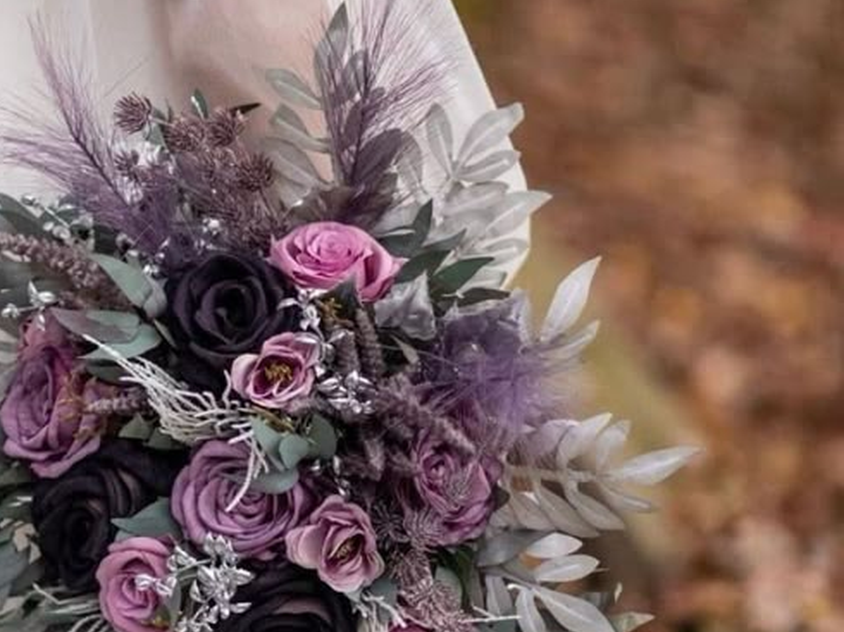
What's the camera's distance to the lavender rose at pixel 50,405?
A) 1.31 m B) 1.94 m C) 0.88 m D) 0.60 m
A) 1.31 m
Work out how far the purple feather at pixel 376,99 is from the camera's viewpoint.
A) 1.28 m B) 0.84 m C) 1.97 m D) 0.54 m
A) 1.28 m
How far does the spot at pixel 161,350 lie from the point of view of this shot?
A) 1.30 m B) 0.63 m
A) 1.30 m
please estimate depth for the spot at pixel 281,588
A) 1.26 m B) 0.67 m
A) 1.26 m
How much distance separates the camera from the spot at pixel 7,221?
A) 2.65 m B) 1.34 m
B) 1.34 m
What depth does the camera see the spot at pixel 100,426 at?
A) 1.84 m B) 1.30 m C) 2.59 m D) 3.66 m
B) 1.30 m
